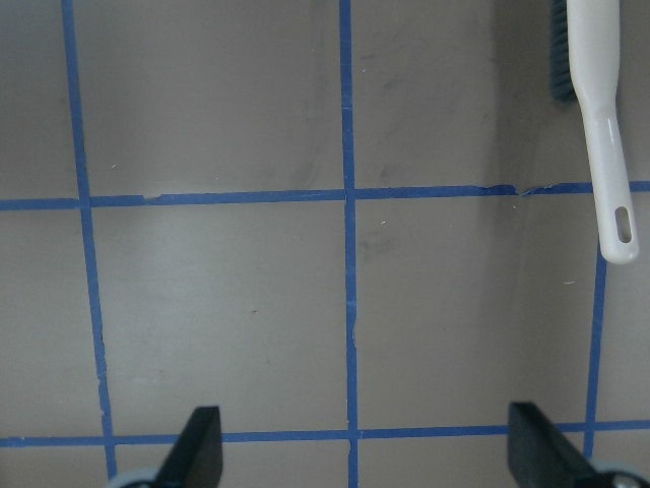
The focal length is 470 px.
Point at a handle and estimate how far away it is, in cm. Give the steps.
Position in the image: (614, 212)
Edges: (600, 108), (622, 264)
Apparent span = √((622 − 600)² + (264 − 108)²) = 158 px
Real span ≈ 12.4 cm
Depth = focal length × real span ÷ apparent span = 470 × 12.4 ÷ 158 = 36.9 cm
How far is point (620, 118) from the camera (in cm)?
42.6
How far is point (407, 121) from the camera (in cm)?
42.6
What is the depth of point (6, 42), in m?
0.411
